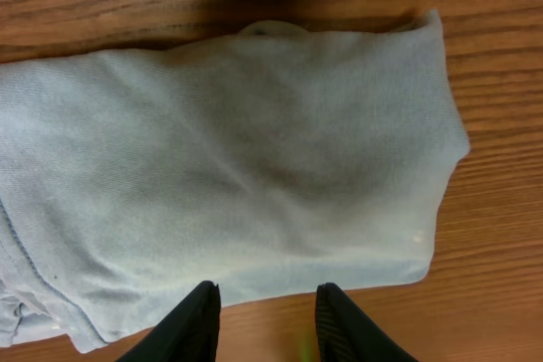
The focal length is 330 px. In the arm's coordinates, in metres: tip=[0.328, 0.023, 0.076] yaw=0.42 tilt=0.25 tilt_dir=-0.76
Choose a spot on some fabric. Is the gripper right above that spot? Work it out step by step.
Fabric: at (234, 160)
Where the gripper would land: (252, 161)
Error right in the picture: about -0.009 m
Error up in the picture: about 0.001 m
Picture right, in the arm's axes = (cos(yaw), sin(yaw)) = (cos(0.42), sin(0.42)) = (0.913, 0.408)
Picture up, in the arm's axes = (-sin(yaw), cos(yaw)) = (-0.408, 0.913)
Move = error right * picture right + error up * picture up = -0.009 * (0.913, 0.408) + 0.001 * (-0.408, 0.913) = (-0.009, -0.003) m
New position = tip + move = (0.328, 0.023) + (-0.009, -0.003) = (0.319, 0.020) m
Distance to move = sqrt((-0.009)^2 + (-0.003)^2) = 0.009 m
Lined up (within 0.02 m)? 0.009 < 0.02, so yes
